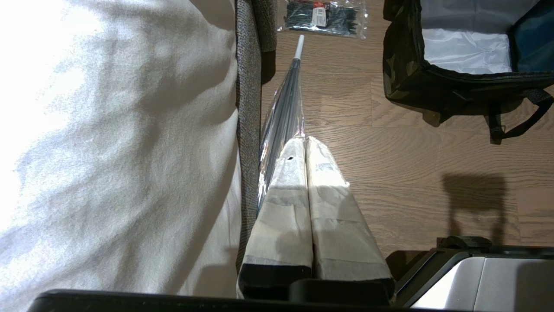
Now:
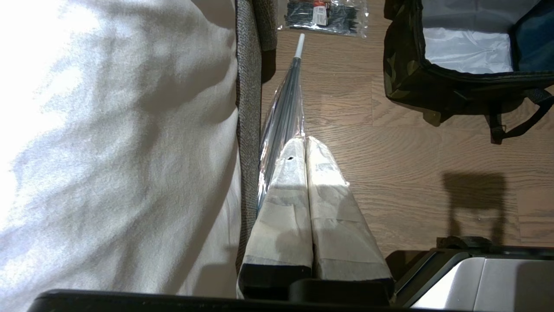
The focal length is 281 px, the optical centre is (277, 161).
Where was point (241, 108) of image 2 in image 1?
[241, 109]
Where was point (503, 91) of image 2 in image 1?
[502, 92]
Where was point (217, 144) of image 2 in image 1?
[217, 145]
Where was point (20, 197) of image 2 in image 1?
[24, 196]
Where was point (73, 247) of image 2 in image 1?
[76, 246]
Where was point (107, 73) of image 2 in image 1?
[108, 74]
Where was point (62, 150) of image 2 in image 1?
[64, 150]
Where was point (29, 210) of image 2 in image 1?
[32, 209]
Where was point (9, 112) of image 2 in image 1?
[13, 113]
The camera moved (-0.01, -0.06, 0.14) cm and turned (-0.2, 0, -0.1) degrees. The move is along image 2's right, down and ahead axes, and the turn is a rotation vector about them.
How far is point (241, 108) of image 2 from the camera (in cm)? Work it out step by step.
Match in image 1: (241, 109)
Lens distortion: small
With the camera's turn undone = (241, 109) rotated by (0.2, 0, 0.1) degrees = (241, 108)
Shift in x = 241 - 241 = 0 px, too small to triangulate
Depth ≈ 35.5 cm
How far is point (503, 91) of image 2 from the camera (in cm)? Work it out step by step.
Match in image 1: (502, 92)
Lens distortion: small
With the camera's turn undone = (502, 92) rotated by (0.2, 0, 0.1) degrees = (502, 91)
Shift in x = 502 - 503 = -1 px, too small to triangulate
Depth ≈ 54.4 cm
